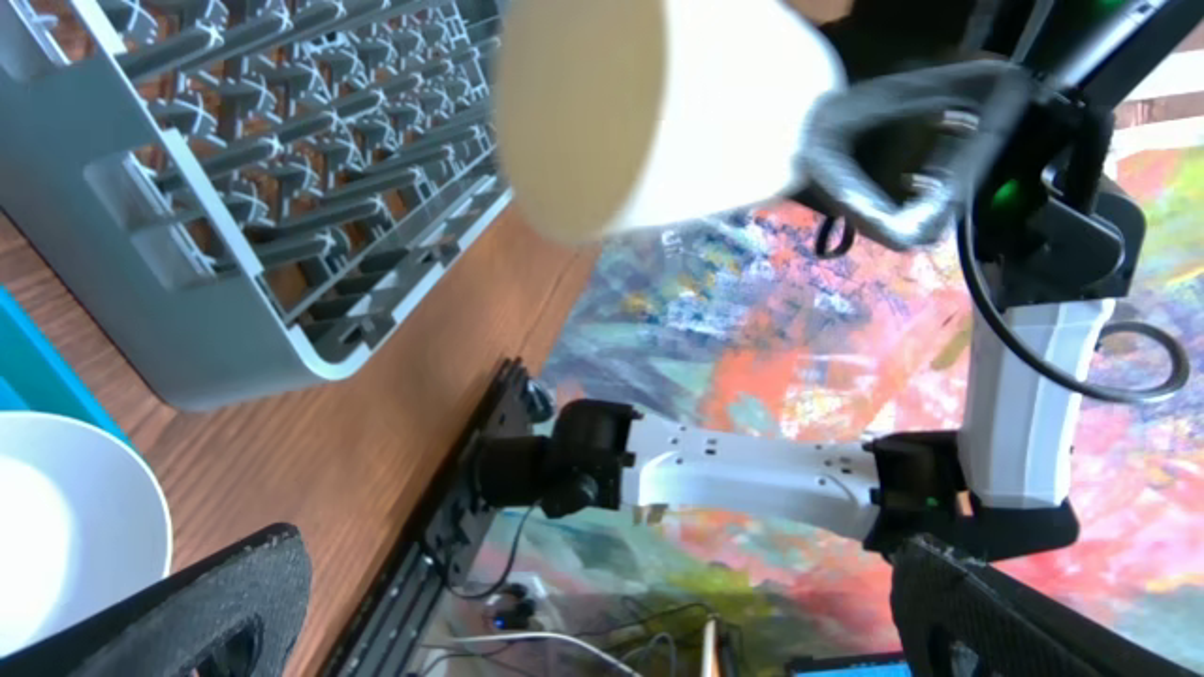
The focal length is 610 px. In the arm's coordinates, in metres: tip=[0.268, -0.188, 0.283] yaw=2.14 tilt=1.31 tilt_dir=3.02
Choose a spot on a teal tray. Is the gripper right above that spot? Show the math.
Teal tray: pixel (44, 386)
Where the gripper would land: left of the image
Offset right in the image ~ 0.051 m
Offset up in the image ~ 0.076 m
Image right, in the arm's axes = (cos(yaw), sin(yaw)) = (cos(2.14), sin(2.14)) = (-0.539, 0.842)
Image up, in the arm's axes = (-sin(yaw), cos(yaw)) = (-0.842, -0.539)
Move = offset right * image right + offset up * image up = 0.051 * (-0.539, 0.842) + 0.076 * (-0.842, -0.539) = (-0.091, 0.002) m
New position = tip + move = (0.268, -0.188) + (-0.091, 0.002) = (0.177, -0.186) m
Length of the move = sqrt((-0.091)**2 + 0.002**2) = 0.091 m
Lined up (within 0.02 m)? 0.091 >= 0.02, so no
